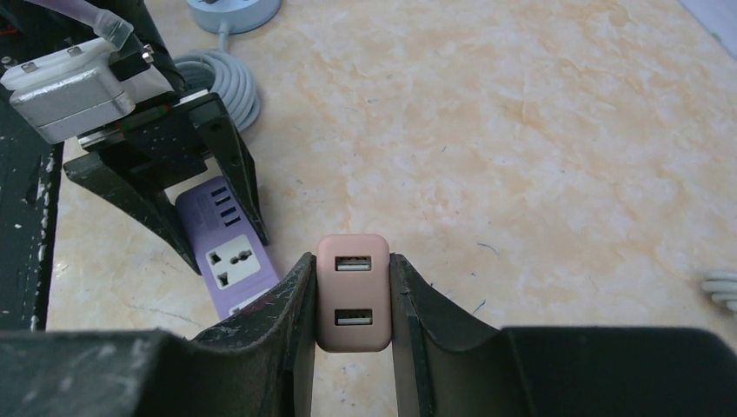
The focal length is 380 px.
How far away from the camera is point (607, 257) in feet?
1.018

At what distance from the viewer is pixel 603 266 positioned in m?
0.307

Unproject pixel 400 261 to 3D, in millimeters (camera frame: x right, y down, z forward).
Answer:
(11, 18, 130)

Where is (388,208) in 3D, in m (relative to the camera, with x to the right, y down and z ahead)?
(0.017, -0.003, 0.334)

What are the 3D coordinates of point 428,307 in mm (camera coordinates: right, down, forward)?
(14, 23, 88)

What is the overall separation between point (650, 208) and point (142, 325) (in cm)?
43.9

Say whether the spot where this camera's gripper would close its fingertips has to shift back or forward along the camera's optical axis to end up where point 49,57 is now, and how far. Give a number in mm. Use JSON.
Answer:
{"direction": "forward", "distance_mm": 24}

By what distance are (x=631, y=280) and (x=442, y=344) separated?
0.341 metres

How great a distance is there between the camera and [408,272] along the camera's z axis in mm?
119

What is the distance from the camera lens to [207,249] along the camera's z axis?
0.945 feet

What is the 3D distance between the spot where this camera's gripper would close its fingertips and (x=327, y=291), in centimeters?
4.0

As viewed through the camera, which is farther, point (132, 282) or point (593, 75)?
point (593, 75)

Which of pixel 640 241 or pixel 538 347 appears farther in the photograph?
pixel 640 241

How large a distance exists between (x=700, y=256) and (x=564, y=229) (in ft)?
0.363

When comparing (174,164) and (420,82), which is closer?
(174,164)

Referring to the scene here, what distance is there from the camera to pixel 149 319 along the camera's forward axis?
29.6 centimetres

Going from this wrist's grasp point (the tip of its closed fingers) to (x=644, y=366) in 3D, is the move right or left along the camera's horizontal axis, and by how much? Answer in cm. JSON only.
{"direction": "right", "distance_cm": 3.0}

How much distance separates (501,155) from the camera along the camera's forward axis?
13.98 inches

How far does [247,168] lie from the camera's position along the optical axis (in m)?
0.300

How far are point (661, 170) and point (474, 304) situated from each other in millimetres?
225

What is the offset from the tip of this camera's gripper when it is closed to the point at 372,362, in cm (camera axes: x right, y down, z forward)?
(0.4, -0.3, -10.5)

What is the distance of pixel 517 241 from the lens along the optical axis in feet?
1.045

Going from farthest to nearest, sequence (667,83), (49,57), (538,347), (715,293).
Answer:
1. (667,83)
2. (715,293)
3. (49,57)
4. (538,347)

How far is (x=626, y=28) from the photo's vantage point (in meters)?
0.428

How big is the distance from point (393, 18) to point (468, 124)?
0.564ft

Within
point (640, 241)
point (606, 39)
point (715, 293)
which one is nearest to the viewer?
point (715, 293)

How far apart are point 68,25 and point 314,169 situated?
197mm
